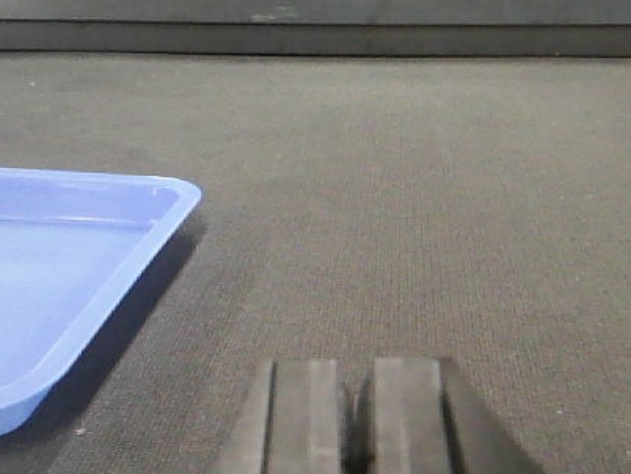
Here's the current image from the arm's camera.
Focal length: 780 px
The depth of point [83, 317] is 0.37 m.
The segment joining point [507, 101] and point [336, 261] has a length of 0.38 m.
The vector from point [157, 391] to point [83, 317] has a length of 0.05 m.
The image puts point [336, 261] at a depth of 0.48 m.
Looking through the camera, point [157, 391] is about 0.36 m away.
The distance of point [372, 269] from point [186, 368] is about 0.14 m.
Between point [186, 368] and point [372, 269], the one lying at greater depth is point [372, 269].
